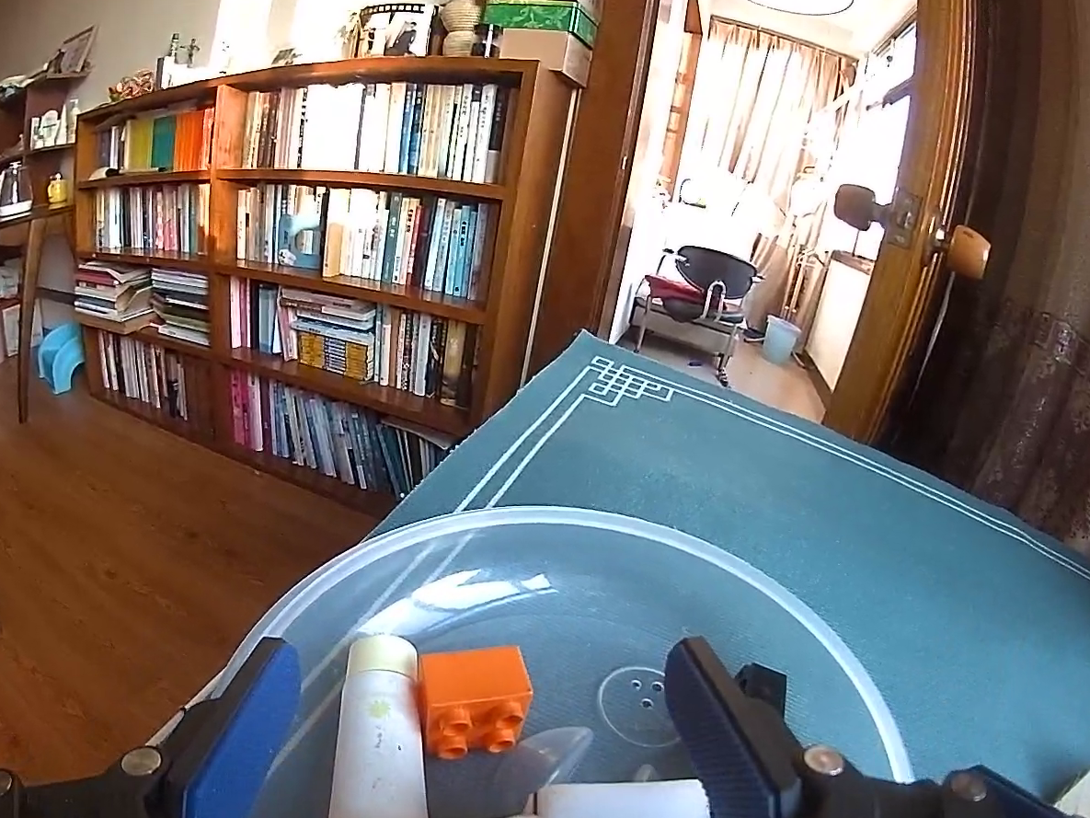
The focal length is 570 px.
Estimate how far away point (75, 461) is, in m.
1.419
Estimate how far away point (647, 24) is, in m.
0.821
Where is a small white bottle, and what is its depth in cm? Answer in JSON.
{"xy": [377, 757], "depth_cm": 14.5}
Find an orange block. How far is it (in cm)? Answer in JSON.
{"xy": [474, 695], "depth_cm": 15.7}
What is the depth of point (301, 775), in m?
0.155
